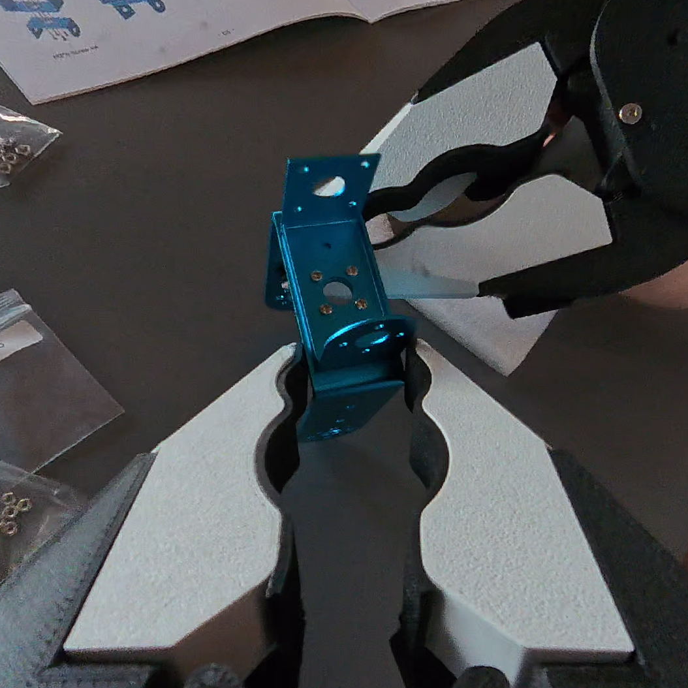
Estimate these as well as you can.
**Question:** Given the point at x=261, y=84 and the point at x=474, y=436, return the one closer to the camera.
**Answer:** The point at x=474, y=436

**Question:** What is the distance between the camera and the point at x=380, y=605? [mm]
**Answer:** 166 mm

**Question:** Is the point at x=0, y=616 located more distant from the camera compared to the point at x=361, y=607?
**Answer:** No

**Question:** Estimate how far from the lens the point at x=528, y=93 is. [mm]
**Answer:** 163 mm

**Question:** Does the point at x=674, y=627 fall at a range of less than 100 mm from the camera?
**Answer:** Yes

**Question:** Estimate how far the point at x=261, y=84 lies from the point at x=528, y=93 in the physical scene. [mm]
**Answer:** 170 mm

